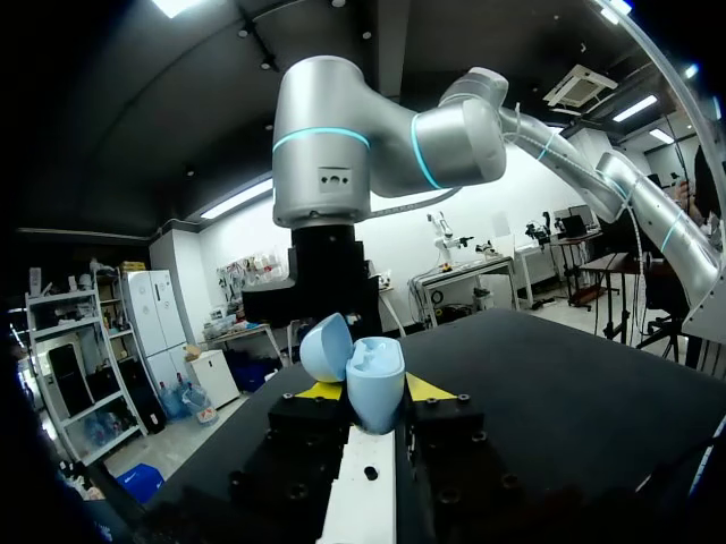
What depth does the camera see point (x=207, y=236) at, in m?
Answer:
around 3.219 meters
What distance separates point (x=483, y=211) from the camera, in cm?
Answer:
around 295.9 centimeters
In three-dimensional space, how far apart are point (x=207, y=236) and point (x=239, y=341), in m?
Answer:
around 1.890 meters
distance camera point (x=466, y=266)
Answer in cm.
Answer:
around 220.1 centimeters
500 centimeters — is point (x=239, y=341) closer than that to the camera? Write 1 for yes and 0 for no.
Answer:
1
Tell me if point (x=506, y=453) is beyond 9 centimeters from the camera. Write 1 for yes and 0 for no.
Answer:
1
